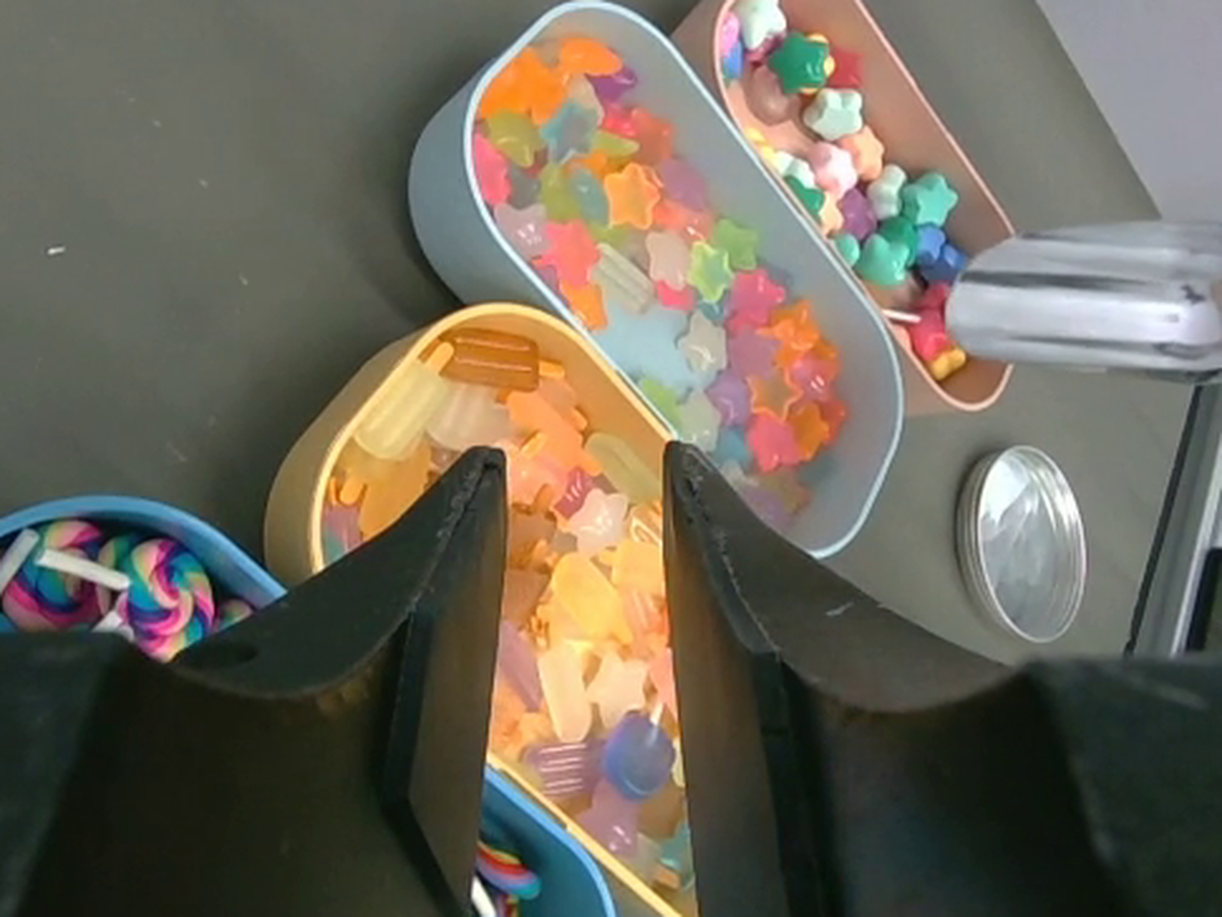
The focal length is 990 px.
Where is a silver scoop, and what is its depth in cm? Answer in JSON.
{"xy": [1170, 301], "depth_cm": 31.6}
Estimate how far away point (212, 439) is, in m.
0.249
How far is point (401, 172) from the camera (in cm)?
29.5
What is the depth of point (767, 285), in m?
0.356
